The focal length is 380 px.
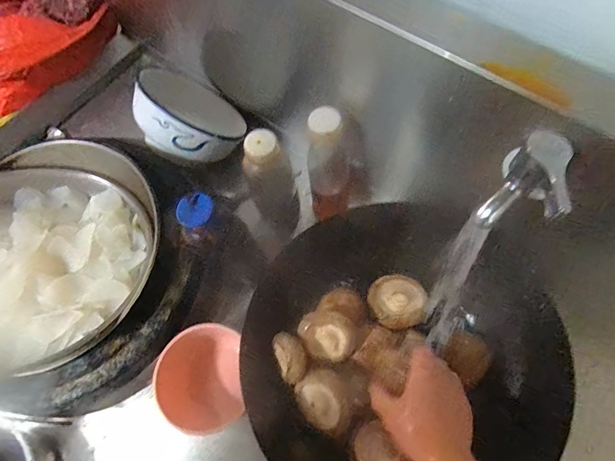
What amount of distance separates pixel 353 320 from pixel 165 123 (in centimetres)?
36.7

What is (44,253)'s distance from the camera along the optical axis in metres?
0.506

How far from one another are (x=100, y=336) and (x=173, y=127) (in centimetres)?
28.8

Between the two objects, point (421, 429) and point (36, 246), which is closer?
point (421, 429)

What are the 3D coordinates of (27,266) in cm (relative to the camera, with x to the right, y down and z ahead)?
(-36.5, 4.7, 49.4)

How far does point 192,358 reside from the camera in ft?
1.612

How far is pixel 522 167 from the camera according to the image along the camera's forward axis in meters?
0.268

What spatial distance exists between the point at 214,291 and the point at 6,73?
0.535 metres

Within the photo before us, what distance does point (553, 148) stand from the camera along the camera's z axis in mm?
258

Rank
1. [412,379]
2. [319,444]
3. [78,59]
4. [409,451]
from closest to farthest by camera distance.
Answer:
[409,451], [412,379], [319,444], [78,59]

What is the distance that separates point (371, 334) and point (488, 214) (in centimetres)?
21.9

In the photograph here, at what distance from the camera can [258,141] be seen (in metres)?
0.445

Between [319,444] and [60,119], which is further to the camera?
[60,119]

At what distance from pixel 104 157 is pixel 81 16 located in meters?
0.317

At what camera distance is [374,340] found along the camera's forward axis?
1.475 feet

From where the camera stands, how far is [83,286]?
48.8 centimetres

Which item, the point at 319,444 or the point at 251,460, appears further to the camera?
the point at 251,460

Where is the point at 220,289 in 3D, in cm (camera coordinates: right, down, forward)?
(-12.9, 8.7, 56.0)

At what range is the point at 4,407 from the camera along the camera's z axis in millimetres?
430

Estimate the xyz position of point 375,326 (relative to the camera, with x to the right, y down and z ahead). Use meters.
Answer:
(0.083, 0.117, 0.459)

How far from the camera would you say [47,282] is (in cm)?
48.3

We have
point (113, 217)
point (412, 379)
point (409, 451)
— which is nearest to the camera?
point (409, 451)

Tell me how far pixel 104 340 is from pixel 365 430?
1.049ft
